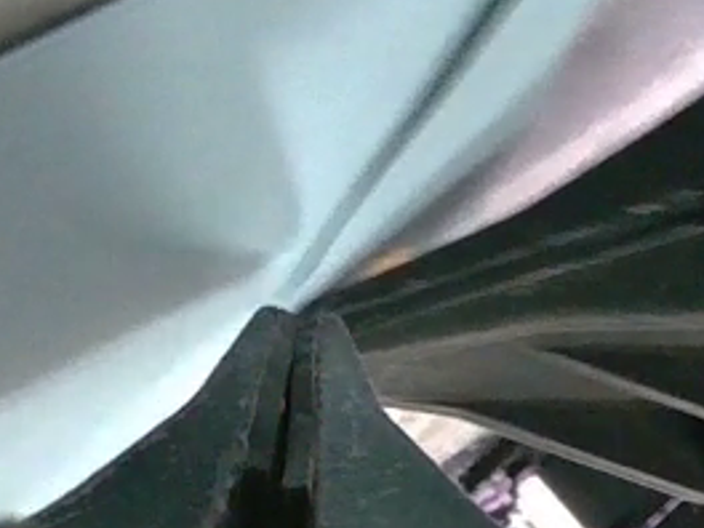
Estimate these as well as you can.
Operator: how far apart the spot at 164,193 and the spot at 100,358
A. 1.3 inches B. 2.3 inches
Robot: A.
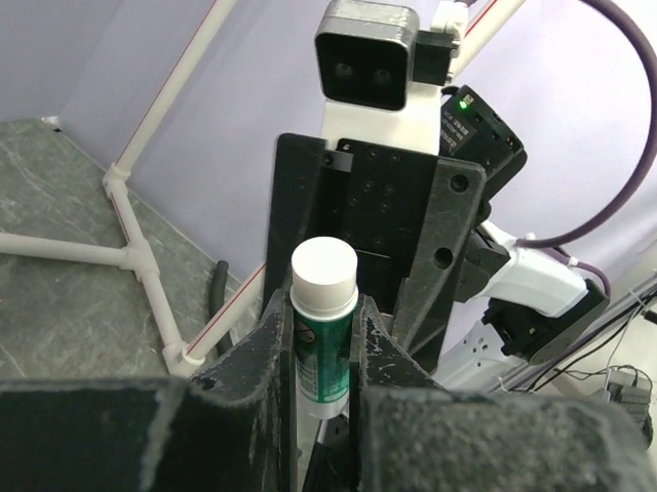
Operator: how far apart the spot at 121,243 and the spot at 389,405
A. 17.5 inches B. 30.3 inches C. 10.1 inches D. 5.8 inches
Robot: B.
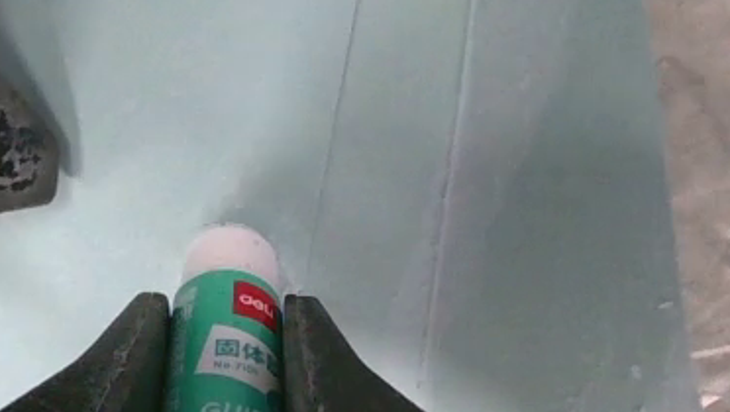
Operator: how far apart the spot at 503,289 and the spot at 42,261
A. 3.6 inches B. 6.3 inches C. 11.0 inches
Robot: A.
